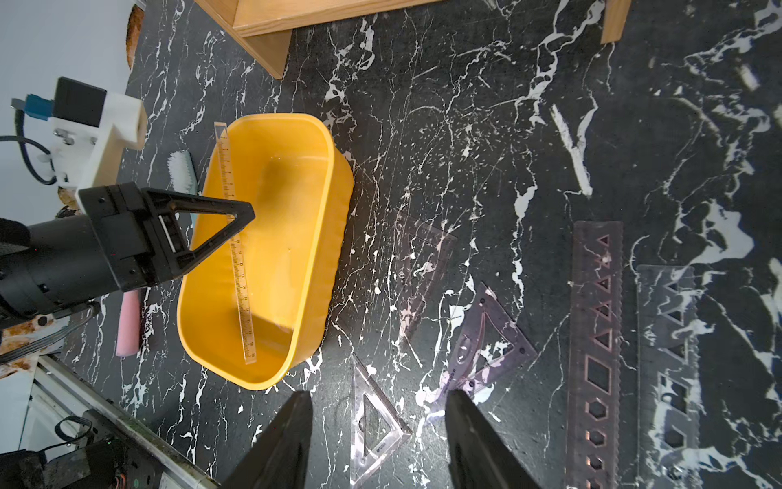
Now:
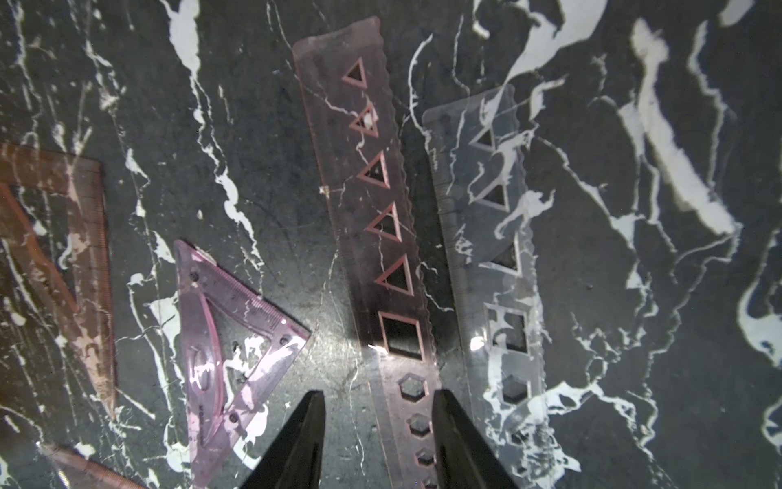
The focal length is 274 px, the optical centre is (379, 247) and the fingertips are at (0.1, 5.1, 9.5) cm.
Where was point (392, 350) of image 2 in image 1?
[589, 380]
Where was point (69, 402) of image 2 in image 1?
[378, 340]
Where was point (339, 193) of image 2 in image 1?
[579, 287]
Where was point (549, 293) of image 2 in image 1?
[706, 381]
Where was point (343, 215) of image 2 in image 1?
[578, 297]
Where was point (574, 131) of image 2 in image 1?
[730, 297]
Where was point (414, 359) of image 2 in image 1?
[603, 390]
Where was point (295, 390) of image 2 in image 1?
[516, 382]
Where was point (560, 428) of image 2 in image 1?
[707, 483]
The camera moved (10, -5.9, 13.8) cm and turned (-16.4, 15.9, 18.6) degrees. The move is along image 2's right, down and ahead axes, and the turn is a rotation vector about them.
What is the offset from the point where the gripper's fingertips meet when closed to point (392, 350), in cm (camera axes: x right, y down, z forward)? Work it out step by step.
Match in image 1: (589, 380)
Lens distortion: small
Corrected for the turn = (589, 380) rotated by (16.4, -15.9, -18.6) degrees = (493, 235)
Parallax in y = 235 - 350 = -115 px
Pixels from centre = 235 - 247 = -12 px
Depth = (focal length * move down - pixels from centre * move ahead) / parallax = (274 * (-5.9) - (-12) * 13.8) / (-115) = (-1616.6 - (-165.6)) / (-115) = -1451 / (-115) = 12.6 cm
Right of the camera ≈ 0.6 cm
Down from the camera ≈ 4.4 cm
From the fingertips = (right, down, depth) - fingertips = (0.6, 4.4, 12.6) - (0.1, 5.1, 9.5) = (0.5, -0.7, 3.1) cm
Would closing now pinch that exact spot? no
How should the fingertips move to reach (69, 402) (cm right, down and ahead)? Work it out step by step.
Match in image 1: (378, 340)
Lens distortion: small
Corrected for the turn = (378, 340) rotated by (16.4, -15.9, -18.6) degrees = (320, 268)
Parallax in x = 320 - 69 = 251 px
Pixels from centre = 320 - 379 = -59 px
Depth = (focal length * move right - pixels from centre * move ahead) / parallax = (274 * 10 - (-59) * 13.8) / 251 = (2740 - (-814.2)) / 251 = 3554.2 / 251 = 14.2 cm
Right of the camera ≈ -16.2 cm
Down from the camera ≈ 7.6 cm
From the fingertips = (right, down, depth) - fingertips = (-16.2, 7.6, 14.2) - (0.1, 5.1, 9.5) = (-16.3, 2.5, 4.7) cm
Would closing now pinch that exact spot? no
